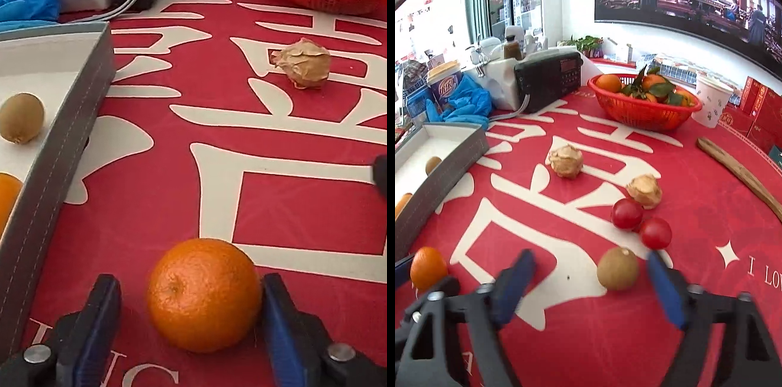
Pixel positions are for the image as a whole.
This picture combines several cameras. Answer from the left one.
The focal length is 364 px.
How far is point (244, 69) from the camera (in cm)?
21.7
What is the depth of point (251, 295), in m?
0.106
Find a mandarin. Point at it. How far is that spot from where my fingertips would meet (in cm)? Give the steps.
Where the fingertips would meet: at (186, 287), depth ≈ 13.1 cm
Mandarin: at (204, 293), depth ≈ 10.1 cm
Ahead = object depth − fingertip depth = 10.1 − 13.1 = -3.0 cm
Right of the fingertips ≈ 0.5 cm
Down from the fingertips ≈ -0.6 cm
Distance = √(ahead² + right² + down²) = √((-3.0)² + 0.5² + (-0.6)²) = 3.1 cm
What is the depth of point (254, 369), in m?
0.110
